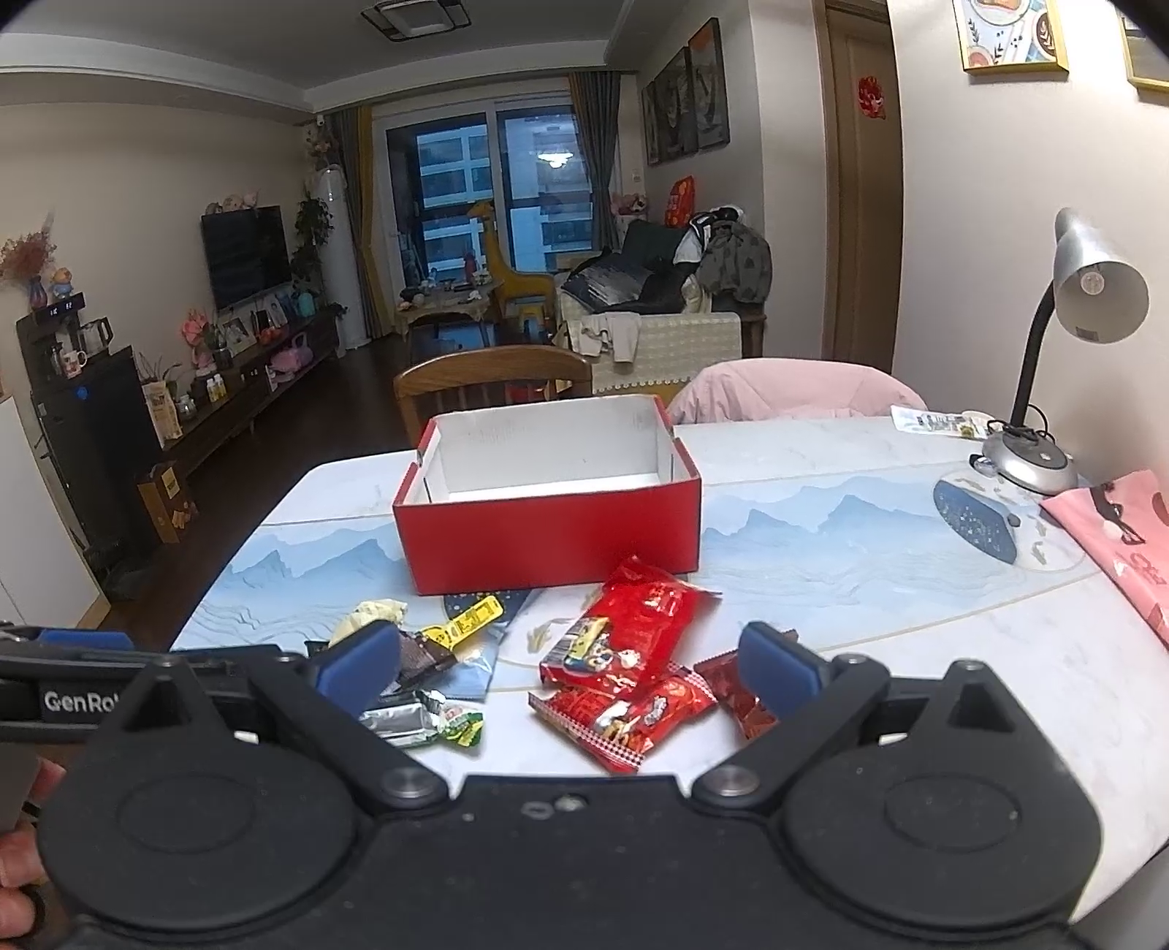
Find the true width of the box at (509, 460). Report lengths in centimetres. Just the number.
27.3

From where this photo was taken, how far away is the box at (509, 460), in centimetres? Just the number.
67.8

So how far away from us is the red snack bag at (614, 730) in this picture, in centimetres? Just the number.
34.8

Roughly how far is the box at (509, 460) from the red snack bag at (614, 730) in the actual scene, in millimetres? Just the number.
404

